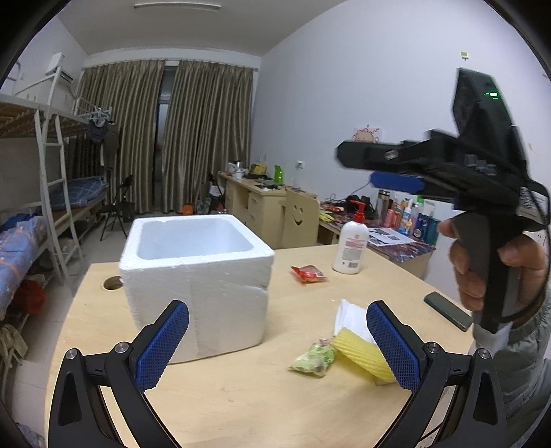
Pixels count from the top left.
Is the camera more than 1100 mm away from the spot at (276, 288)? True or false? False.
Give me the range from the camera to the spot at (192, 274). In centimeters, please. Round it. 20 cm.
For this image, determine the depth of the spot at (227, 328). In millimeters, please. 253 mm.
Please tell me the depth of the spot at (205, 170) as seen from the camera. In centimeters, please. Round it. 329 cm.
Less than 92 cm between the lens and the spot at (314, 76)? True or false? False.
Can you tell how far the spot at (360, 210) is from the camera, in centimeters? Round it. 51 cm.
